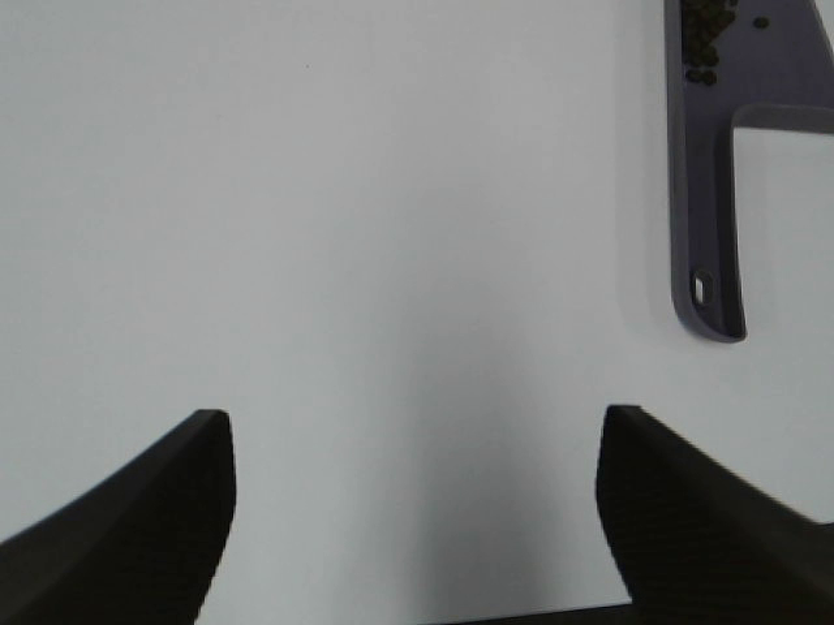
Q1. What is the Euclidean distance from the gripper fingertips to the dustpan handle at pixel (704,197)? Report lengths in inches. Just the number.
A1. 11.9

Q2. Do we move right or left to line up with the beans at pixel (708,27)?
A2. right

Q3. Project the fingertip-to-beans at pixel (708,27) vector onto the approach axis: how long is it? Report lengths in inches. Just the number.
A3. 12.5

